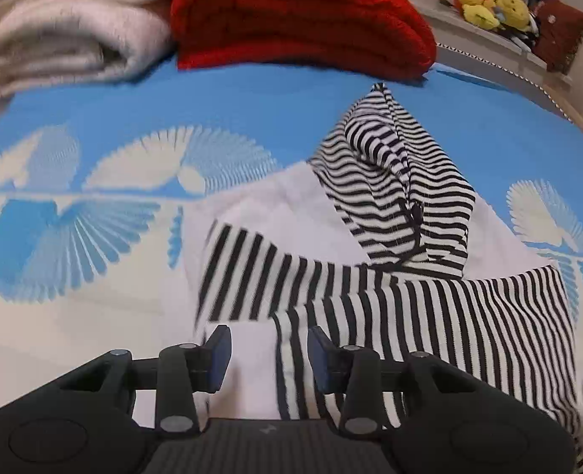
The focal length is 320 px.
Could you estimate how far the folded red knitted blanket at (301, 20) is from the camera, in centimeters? Measured from the camera, the folded red knitted blanket at (301, 20) is 50.9 cm away.
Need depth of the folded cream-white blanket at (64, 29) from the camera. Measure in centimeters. The folded cream-white blanket at (64, 29) is at a depth of 42.4 cm.
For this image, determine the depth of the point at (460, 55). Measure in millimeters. Seen from the camera, the point at (460, 55) lies at a depth of 885 mm.
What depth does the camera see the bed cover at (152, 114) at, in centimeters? The distance from the camera to the bed cover at (152, 114) is 46.0 cm.
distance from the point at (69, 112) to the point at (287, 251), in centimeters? The segment joining the point at (69, 112) and the point at (287, 251) has a length of 52.3 cm.
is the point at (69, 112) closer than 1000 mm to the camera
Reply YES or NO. YES
